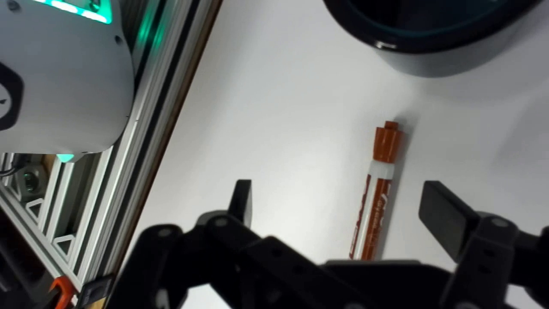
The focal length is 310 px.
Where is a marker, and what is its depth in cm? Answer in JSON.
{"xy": [387, 133], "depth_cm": 21.9}
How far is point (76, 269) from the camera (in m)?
0.369
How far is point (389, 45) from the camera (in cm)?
13.7
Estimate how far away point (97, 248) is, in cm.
35.3
